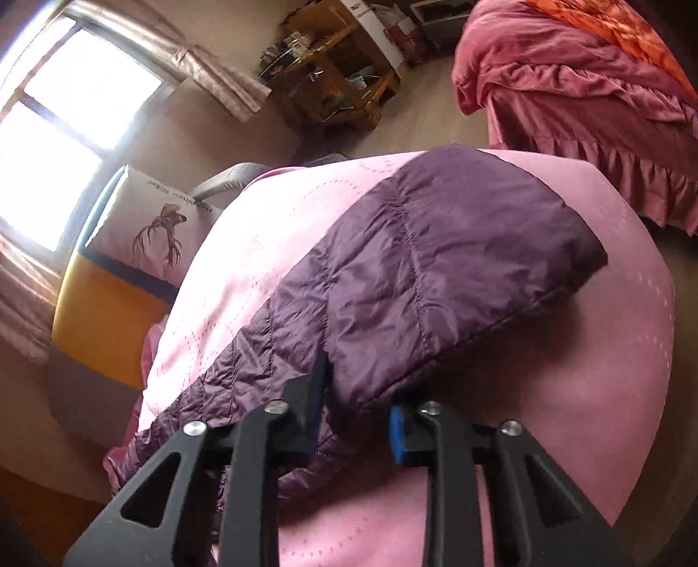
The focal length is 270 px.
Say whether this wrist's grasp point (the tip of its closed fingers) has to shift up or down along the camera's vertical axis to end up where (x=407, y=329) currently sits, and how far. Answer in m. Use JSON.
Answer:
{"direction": "up", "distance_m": 0.023}

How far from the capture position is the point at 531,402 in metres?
0.094

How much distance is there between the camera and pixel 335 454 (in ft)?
0.353

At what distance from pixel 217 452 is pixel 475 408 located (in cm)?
10.9

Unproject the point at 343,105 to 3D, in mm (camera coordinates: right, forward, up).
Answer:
(-37, 1236, 1036)

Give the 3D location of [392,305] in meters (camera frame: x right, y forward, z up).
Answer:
(0.017, 0.107, -0.006)

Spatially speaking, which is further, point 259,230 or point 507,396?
point 259,230

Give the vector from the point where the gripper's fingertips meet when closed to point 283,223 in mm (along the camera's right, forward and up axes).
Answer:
(-70, 140, 109)

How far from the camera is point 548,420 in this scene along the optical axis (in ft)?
0.280

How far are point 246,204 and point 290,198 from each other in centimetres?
12.0

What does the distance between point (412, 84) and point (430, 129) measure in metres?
0.622

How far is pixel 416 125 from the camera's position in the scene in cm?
107.0

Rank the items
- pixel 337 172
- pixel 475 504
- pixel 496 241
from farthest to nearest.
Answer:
pixel 337 172 → pixel 496 241 → pixel 475 504

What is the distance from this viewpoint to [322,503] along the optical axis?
5.01 inches

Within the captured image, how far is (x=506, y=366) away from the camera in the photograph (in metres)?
0.109

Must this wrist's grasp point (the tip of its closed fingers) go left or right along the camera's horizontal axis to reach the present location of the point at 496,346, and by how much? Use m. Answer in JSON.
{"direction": "right", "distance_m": 0.070}

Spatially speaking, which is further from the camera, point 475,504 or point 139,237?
point 139,237

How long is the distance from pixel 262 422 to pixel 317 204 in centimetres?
21.5

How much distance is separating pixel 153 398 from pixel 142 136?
48.68 inches

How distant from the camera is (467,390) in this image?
11.5 cm

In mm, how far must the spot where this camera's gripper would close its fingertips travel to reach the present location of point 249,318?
146

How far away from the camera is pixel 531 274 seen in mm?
82

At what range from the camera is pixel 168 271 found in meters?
0.743

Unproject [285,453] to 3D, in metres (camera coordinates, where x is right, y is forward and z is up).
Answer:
(-0.018, 0.065, -0.046)

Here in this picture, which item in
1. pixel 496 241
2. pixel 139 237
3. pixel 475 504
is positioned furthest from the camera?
pixel 139 237

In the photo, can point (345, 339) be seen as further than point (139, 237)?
No

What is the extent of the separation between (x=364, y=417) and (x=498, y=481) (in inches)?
2.23
